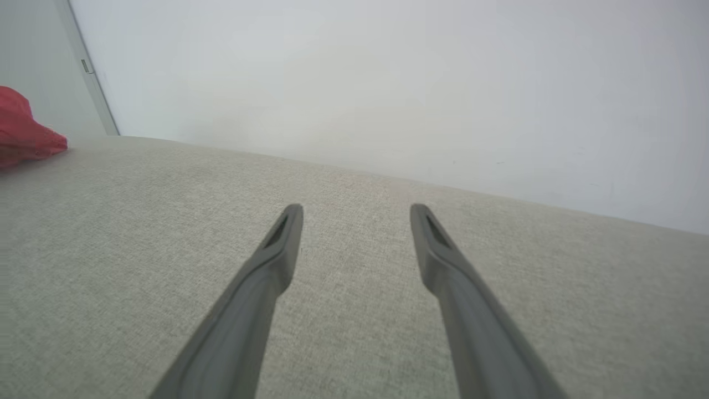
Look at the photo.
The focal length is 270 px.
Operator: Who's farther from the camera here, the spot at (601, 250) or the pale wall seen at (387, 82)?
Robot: the pale wall seen at (387, 82)
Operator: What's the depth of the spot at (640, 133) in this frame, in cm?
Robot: Estimated at 35.6 centimeters.
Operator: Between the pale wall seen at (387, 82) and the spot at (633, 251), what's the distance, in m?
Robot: 0.380 meters
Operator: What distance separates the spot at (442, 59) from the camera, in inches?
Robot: That's 16.0 inches.
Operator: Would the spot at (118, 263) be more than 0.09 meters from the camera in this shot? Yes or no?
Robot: yes
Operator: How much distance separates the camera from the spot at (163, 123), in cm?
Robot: I'd say 70.3 centimeters.
